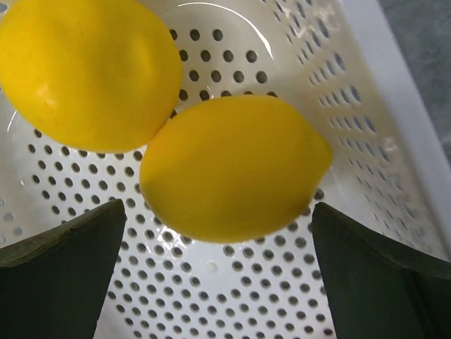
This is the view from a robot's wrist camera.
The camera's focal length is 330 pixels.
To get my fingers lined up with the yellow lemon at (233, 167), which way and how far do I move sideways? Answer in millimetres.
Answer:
8 millimetres to the right
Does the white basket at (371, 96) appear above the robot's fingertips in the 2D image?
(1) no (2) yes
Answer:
2
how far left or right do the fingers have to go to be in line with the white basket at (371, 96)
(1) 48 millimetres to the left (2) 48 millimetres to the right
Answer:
2
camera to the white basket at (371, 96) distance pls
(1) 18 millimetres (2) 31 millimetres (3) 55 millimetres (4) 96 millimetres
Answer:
4
